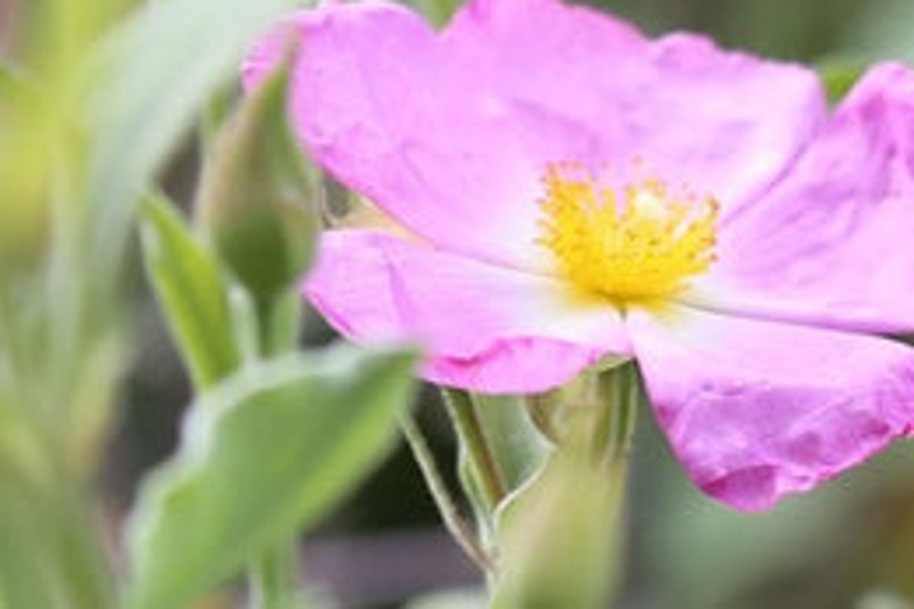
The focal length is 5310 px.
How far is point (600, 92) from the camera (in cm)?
36.9
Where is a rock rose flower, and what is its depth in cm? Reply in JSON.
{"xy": [642, 222], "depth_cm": 36.1}
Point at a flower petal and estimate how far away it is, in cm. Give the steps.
Pixel: (632, 96)
Edges: (442, 40), (803, 141)
Size in pixels = sqrt((803 - 442)^2 + (141 - 40)^2) = 375 px
Real size ≈ 2.6 cm
Distance = focal length * real size / size in pixels = 5310 * 2.6 / 375 = 36.8 cm
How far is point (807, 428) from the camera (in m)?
0.343
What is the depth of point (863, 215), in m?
0.358
